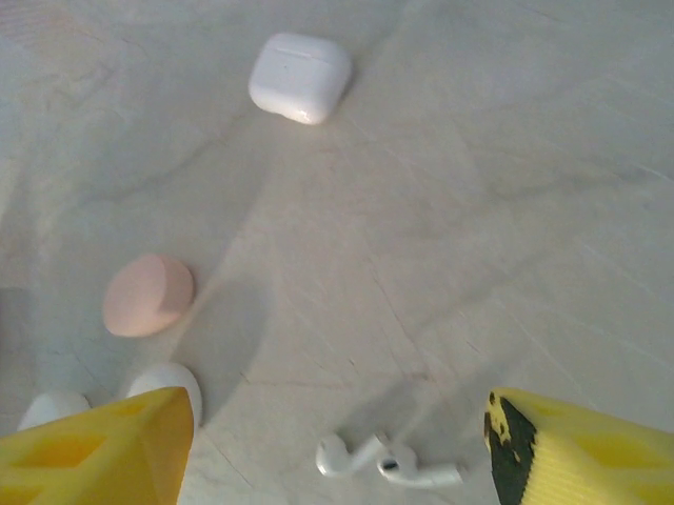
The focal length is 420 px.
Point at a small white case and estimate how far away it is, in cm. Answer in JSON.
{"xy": [300, 76], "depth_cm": 21.6}
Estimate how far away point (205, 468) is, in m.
0.22
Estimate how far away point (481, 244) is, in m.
0.17
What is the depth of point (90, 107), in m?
0.36
